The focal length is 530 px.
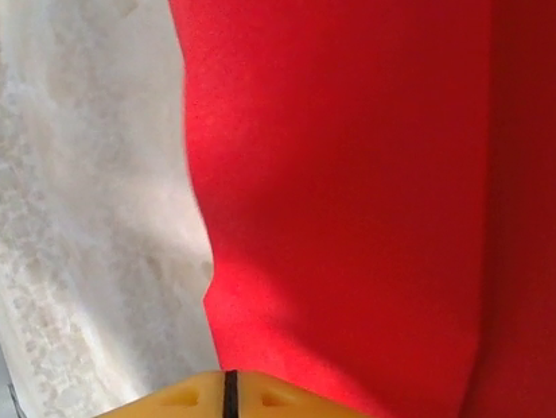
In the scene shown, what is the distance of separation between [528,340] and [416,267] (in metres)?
0.017

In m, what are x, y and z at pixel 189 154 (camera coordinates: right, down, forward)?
(-0.019, -0.012, 0.111)

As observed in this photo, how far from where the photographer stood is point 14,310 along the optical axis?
16.21 inches

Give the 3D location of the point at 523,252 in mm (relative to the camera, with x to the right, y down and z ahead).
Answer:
(30, 5, 69)

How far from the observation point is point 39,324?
0.342 meters

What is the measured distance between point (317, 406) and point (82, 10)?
0.413ft

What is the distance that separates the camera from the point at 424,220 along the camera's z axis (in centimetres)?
7.0

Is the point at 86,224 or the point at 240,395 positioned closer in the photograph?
the point at 240,395

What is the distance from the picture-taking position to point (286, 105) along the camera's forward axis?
0.083 meters

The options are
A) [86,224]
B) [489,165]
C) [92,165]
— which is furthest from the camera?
[86,224]

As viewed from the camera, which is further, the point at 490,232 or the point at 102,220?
the point at 102,220

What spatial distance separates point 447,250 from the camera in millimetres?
69

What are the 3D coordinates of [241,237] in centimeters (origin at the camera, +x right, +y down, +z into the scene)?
(-0.7, 0.5, 10.1)

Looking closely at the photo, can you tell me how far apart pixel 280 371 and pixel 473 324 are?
0.048 metres

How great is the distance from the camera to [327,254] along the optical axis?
0.083 m

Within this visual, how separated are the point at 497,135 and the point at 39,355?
1.283 ft

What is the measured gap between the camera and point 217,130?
97 millimetres

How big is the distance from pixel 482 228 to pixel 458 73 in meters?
0.019

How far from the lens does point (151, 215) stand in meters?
0.151

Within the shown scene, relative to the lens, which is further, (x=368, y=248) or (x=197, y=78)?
(x=197, y=78)

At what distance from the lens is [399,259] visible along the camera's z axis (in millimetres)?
74

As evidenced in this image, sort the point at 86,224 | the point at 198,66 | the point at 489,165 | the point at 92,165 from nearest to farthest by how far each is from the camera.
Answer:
the point at 489,165, the point at 198,66, the point at 92,165, the point at 86,224
